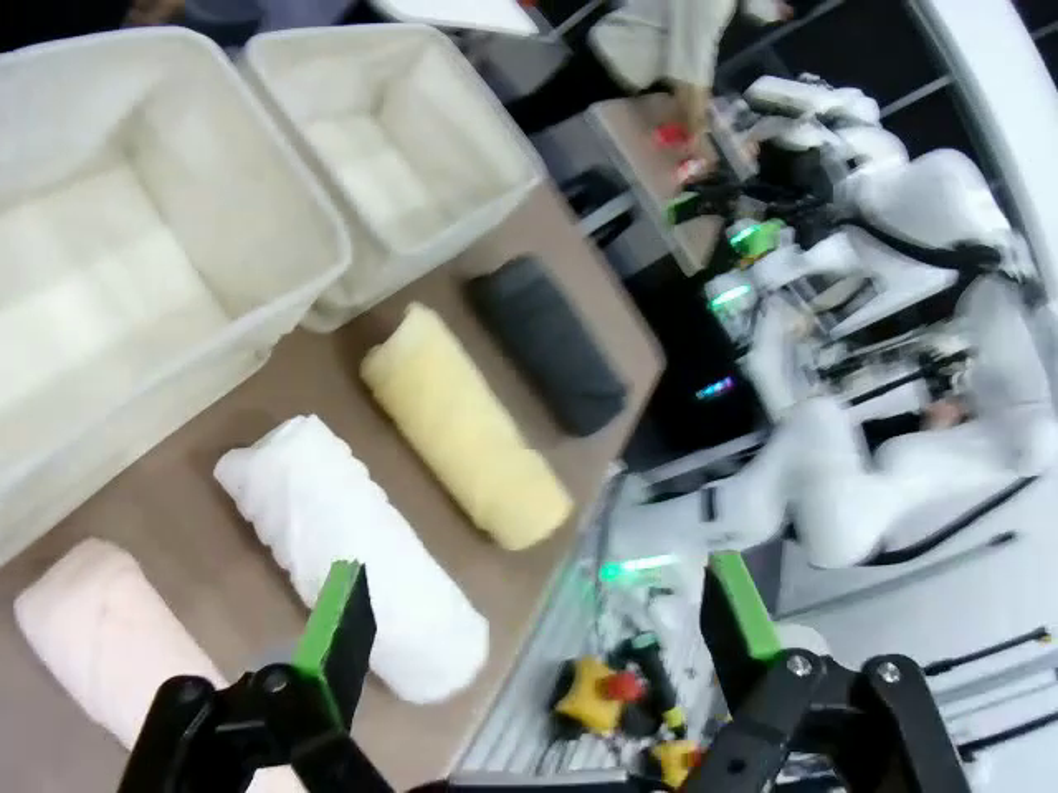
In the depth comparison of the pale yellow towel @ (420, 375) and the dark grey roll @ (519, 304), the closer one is the pale yellow towel.
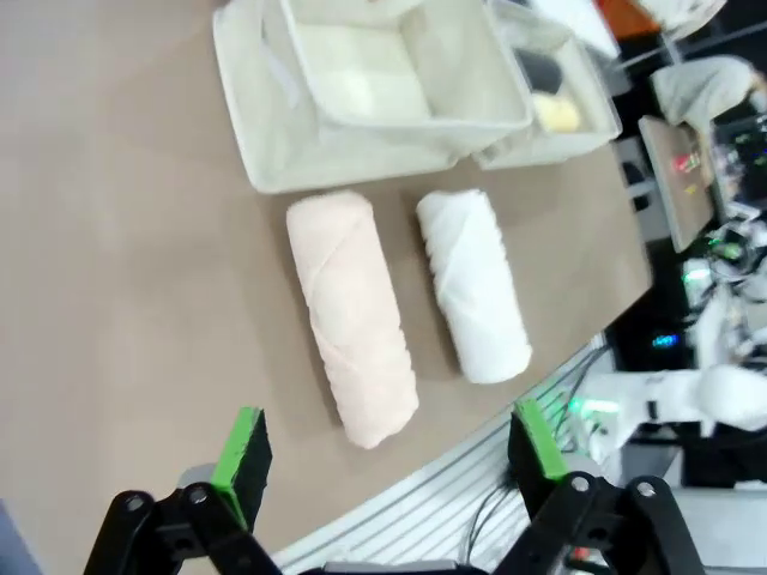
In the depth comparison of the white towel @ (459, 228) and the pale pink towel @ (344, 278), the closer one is the pale pink towel.
